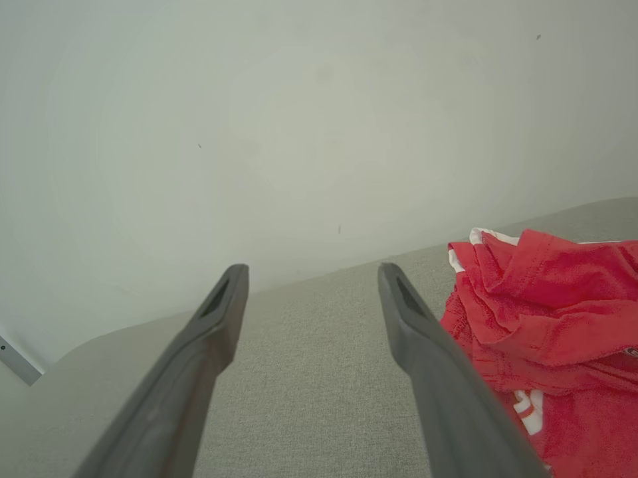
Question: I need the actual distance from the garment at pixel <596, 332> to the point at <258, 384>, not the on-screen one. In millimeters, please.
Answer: About 279 millimeters.

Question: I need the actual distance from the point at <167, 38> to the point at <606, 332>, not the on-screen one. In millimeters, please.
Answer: About 626 millimeters.

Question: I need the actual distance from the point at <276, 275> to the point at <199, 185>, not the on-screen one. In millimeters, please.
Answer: About 236 millimeters.

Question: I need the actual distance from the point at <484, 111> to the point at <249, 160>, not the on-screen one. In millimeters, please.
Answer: About 392 millimeters.

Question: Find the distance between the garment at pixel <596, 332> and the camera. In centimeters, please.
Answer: About 18 centimeters.

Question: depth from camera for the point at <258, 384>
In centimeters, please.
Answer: About 32 centimeters.

